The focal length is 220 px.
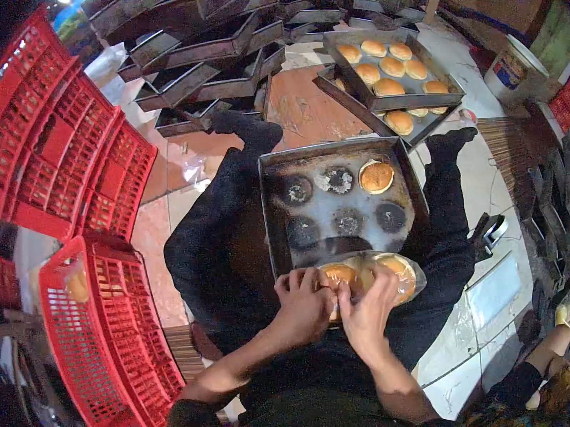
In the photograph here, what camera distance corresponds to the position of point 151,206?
2.047ft

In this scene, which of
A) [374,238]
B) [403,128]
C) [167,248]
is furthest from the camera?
[403,128]

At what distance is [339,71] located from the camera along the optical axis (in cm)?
65.4

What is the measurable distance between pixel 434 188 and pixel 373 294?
1.454 feet

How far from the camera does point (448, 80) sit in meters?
0.560

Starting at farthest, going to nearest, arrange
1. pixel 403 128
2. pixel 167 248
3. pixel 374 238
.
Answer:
pixel 403 128, pixel 374 238, pixel 167 248

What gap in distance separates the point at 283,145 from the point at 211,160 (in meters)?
0.222

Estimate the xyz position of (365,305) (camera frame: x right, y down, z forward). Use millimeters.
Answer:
(109, 126, 272)

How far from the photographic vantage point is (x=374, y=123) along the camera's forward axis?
0.596 meters

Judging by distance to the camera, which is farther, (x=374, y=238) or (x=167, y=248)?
(x=374, y=238)

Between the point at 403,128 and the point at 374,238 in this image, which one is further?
the point at 403,128

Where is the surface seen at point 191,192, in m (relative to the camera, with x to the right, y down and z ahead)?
(-0.281, -0.062, 0.621)

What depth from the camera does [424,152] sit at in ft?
1.937

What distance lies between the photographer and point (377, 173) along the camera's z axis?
53.1 cm

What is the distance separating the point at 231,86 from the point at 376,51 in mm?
590

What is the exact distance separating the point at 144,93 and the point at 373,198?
31.61 inches

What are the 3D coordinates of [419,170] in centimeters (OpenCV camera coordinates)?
(40.2, -13.1, 57.0)

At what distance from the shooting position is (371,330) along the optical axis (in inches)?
10.39

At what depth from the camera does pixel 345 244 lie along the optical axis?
0.532 m

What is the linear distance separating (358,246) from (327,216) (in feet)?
0.358

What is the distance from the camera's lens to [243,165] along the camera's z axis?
1.760 feet

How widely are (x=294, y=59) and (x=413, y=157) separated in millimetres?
635
